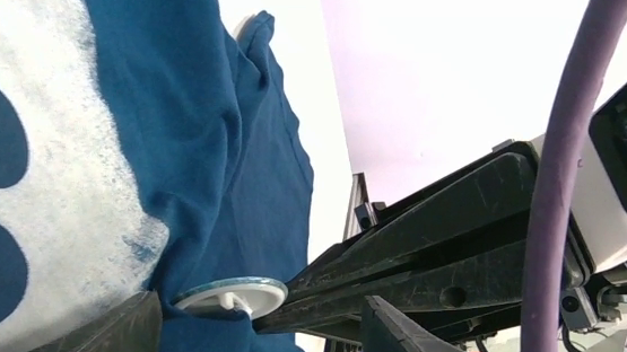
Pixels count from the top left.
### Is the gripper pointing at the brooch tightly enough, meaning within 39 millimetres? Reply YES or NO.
YES

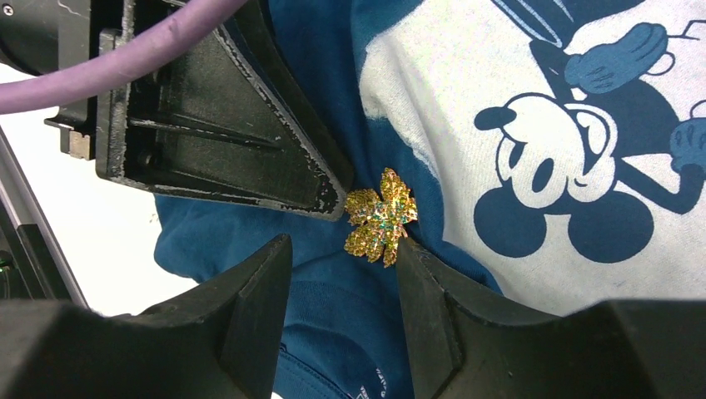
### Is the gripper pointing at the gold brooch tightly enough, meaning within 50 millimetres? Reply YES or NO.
YES

